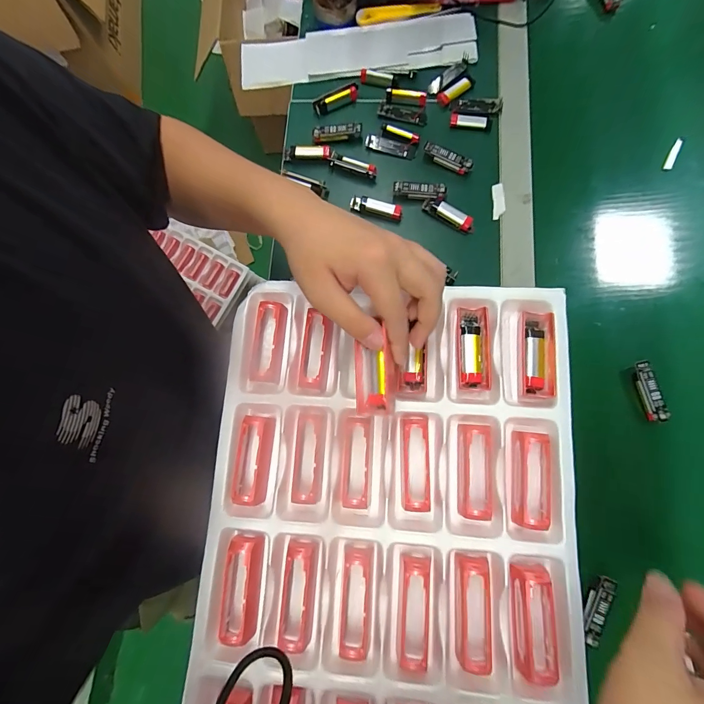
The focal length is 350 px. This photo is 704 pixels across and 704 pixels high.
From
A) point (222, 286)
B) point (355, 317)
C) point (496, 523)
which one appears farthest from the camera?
point (222, 286)

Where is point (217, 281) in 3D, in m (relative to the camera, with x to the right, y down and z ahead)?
(-0.400, -0.208, 1.052)

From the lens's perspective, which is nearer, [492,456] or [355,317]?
[355,317]

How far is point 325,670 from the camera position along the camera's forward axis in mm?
286

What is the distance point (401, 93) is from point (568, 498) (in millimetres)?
540

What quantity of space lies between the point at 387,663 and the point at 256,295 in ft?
1.118

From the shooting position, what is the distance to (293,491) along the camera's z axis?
0.314m

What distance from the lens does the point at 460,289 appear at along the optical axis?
1.121 ft

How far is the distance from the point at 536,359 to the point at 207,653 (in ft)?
1.248

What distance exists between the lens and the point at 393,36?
20.36 inches

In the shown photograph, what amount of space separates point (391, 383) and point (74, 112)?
30.0cm

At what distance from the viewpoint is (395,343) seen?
277mm

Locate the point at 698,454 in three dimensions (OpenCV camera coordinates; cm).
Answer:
(46.1, 13.6, 47.1)

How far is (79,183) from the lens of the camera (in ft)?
0.768

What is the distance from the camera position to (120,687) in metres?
1.260

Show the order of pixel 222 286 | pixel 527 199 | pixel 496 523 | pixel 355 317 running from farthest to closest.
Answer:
pixel 222 286, pixel 527 199, pixel 496 523, pixel 355 317

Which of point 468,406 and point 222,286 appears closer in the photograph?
point 468,406

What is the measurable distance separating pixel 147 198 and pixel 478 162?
400mm

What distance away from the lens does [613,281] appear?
58.6 centimetres

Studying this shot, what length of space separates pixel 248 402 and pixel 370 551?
0.577ft

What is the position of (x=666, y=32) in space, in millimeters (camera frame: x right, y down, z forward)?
(740, -751, 832)

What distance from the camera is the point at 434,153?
18.67 inches

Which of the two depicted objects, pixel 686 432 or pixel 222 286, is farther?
pixel 222 286
